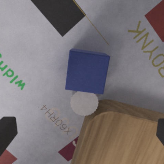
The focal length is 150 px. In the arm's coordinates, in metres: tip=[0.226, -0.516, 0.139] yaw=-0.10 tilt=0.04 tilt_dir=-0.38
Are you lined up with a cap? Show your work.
Cap: pixel (83, 102)
Going straight down, the gripper lands at: (85, 100)
Offset right in the picture ≈ -0.002 m
Offset up in the picture ≈ -0.002 m
Picture right, in the arm's axes = (cos(yaw), sin(yaw)) = (cos(-0.10), sin(-0.10)) = (0.995, -0.100)
Picture up, in the arm's axes = (-sin(yaw), cos(yaw)) = (0.100, 0.995)
Move = offset right × picture right + offset up × picture up = -0.002 × (0.995, -0.100) + (-0.002) × (0.100, 0.995) = (-0.002, -0.002) m
New position = tip + move = (0.226, -0.516) + (-0.002, -0.002) = (0.224, -0.518) m
Distance to move = √((-0.002)² + (-0.002)²) = 0.003 m
Lined up (within 0.02 m)? 0.003 < 0.02, so yes
